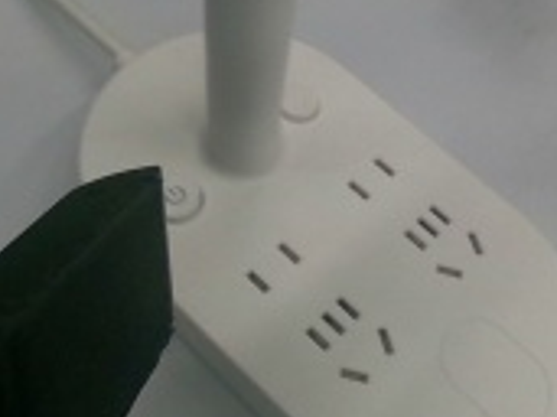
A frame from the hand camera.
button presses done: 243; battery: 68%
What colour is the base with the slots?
The base is white.

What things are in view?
A white socket base with a post and buttons, a cord, and a dark gripper finger.

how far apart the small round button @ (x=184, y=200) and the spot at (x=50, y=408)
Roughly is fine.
Approximately 144 millimetres

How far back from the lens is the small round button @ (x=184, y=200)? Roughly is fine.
Approximately 217 millimetres

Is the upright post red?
No, it's white.

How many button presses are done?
243 presses

